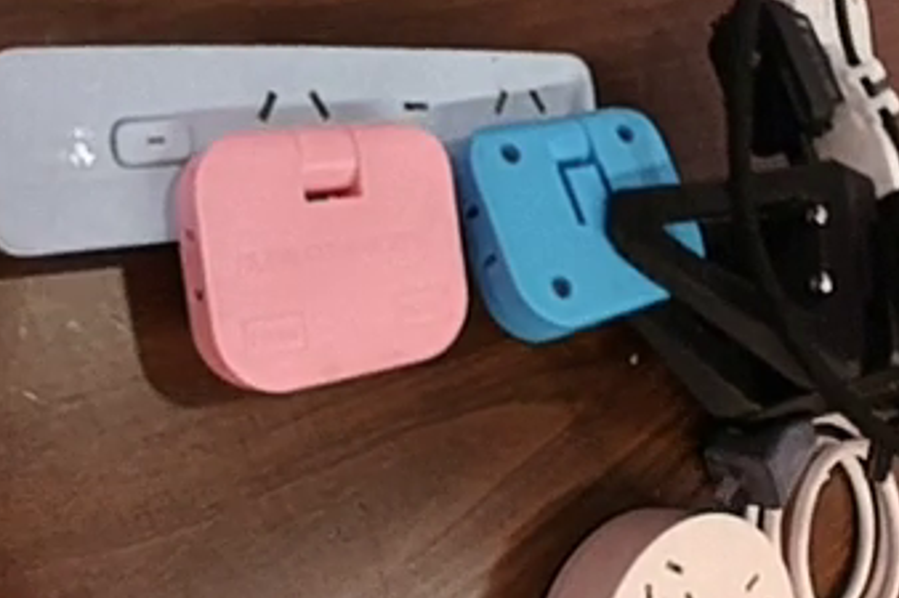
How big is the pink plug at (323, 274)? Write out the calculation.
Real size ≈ 5.4 cm
Opposite edges: (305, 129), (338, 382)
Size in pixels = √((338 − 305)² + (382 − 129)²) = 255 px
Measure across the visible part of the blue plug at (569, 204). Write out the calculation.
Real size ≈ 5.6 cm
Opposite edges: (558, 122), (587, 330)
Size in pixels = √((587 − 558)² + (330 − 122)²) = 210 px
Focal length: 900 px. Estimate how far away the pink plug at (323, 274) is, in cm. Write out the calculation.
Distance = focal length × real size ÷ size in pixels = 900 × 5.4 ÷ 255 = 19.1 cm
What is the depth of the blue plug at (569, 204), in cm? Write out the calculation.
Distance = focal length × real size ÷ size in pixels = 900 × 5.6 ÷ 210 = 24.0 cm
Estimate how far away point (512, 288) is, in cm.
21.1
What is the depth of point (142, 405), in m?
0.194
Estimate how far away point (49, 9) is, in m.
0.193
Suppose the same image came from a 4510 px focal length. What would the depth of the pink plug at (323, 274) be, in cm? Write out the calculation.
Distance = focal length × real size ÷ size in pixels = 4510 × 5.4 ÷ 255 = 95.5 cm
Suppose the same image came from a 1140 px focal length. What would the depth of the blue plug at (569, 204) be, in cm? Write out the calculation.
Distance = focal length × real size ÷ size in pixels = 1140 × 5.6 ÷ 210 = 30.4 cm
